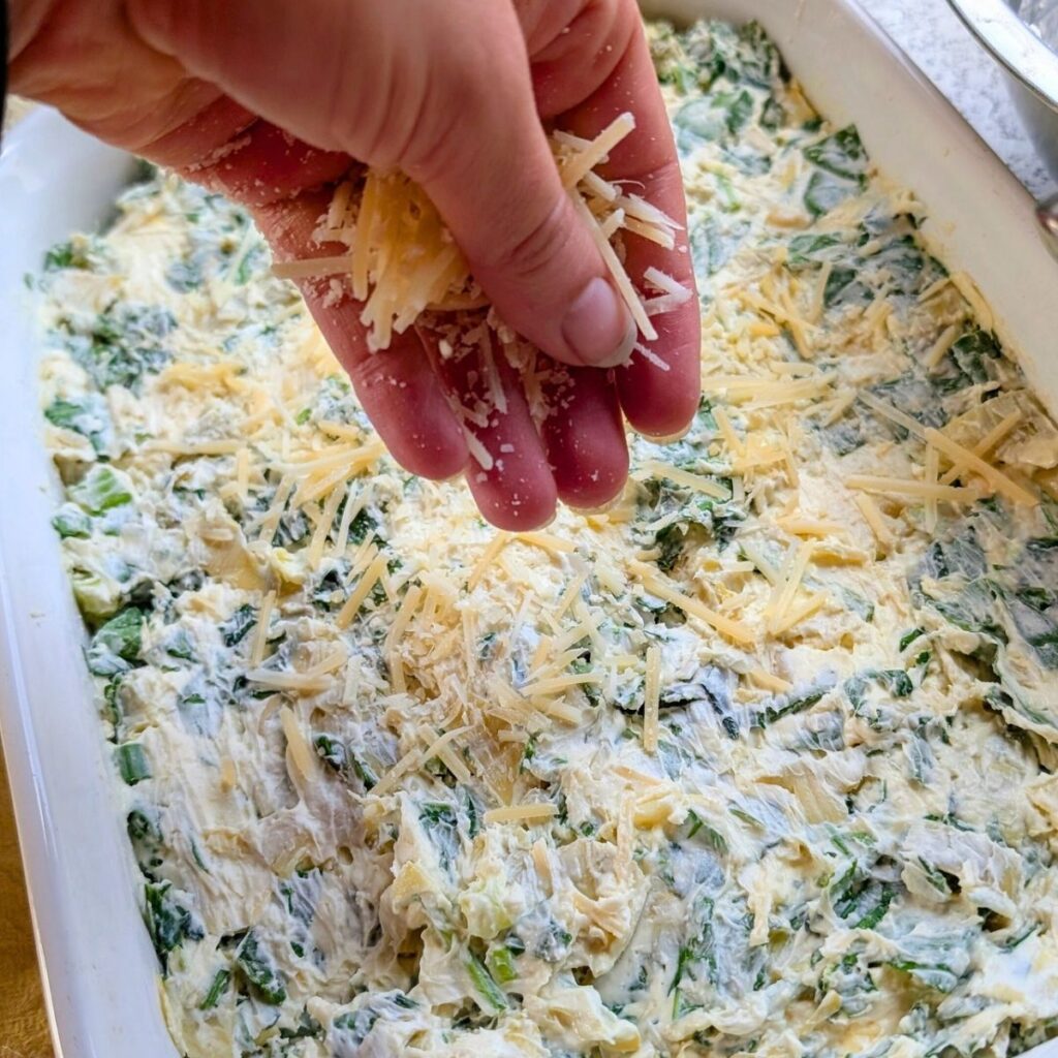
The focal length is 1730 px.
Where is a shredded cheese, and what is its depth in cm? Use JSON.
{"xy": [981, 469], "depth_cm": 34.1}
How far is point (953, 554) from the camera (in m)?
0.335
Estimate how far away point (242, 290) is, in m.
0.399
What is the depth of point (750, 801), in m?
0.311
